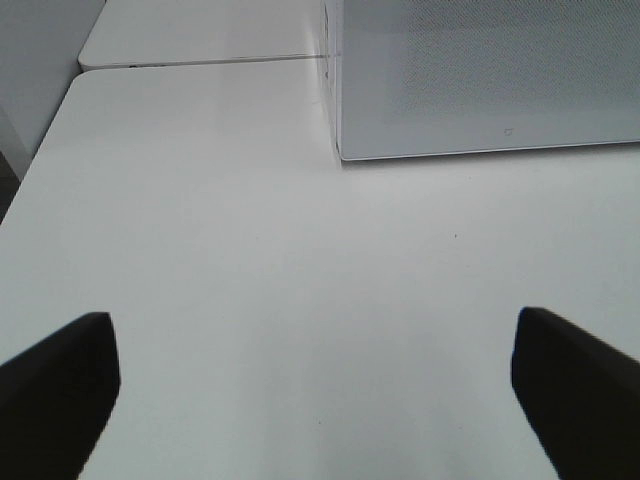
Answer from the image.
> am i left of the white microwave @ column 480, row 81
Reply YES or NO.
YES
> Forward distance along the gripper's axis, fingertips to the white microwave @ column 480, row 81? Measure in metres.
0.368
